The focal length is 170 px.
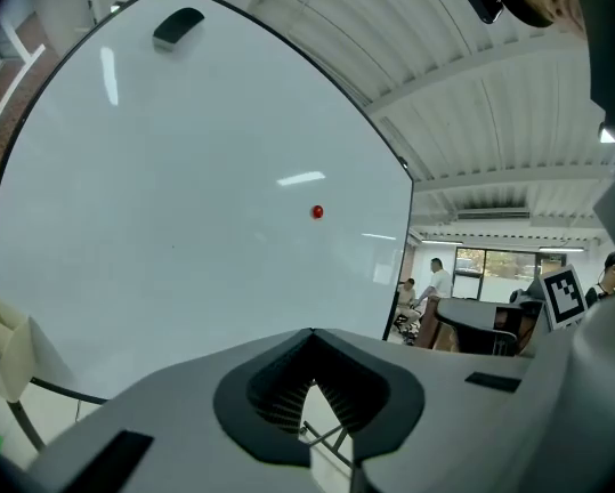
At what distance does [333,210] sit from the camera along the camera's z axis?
0.43 meters

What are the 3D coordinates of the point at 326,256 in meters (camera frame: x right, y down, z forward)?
(0.049, 0.025, 0.434)

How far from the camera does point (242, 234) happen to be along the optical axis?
0.986 feet

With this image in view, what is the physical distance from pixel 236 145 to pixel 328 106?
0.30m

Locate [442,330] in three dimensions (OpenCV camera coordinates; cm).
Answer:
(172.1, 110.3, 174.2)

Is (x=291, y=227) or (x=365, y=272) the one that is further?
(x=365, y=272)

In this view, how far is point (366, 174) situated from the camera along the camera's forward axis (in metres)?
0.51

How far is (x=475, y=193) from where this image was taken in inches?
86.52

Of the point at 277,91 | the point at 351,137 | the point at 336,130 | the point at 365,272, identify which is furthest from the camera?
the point at 365,272

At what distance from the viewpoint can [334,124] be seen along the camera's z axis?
411 millimetres

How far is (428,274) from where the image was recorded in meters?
4.12

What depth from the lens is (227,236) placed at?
0.936ft

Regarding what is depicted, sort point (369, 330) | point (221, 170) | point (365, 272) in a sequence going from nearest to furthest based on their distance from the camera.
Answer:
point (221, 170) → point (365, 272) → point (369, 330)

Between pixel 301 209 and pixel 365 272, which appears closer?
pixel 301 209

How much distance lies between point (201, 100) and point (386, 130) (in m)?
2.25

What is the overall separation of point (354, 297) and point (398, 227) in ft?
1.26

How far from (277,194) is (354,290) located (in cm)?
36.9

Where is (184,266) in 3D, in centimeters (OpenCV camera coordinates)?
(-19.8, 3.3, 24.6)

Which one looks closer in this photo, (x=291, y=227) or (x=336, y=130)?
(x=291, y=227)

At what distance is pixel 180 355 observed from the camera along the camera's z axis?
0.24m

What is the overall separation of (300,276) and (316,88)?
1.616ft

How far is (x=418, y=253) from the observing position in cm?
438.5

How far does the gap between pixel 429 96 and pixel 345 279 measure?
1.95 metres
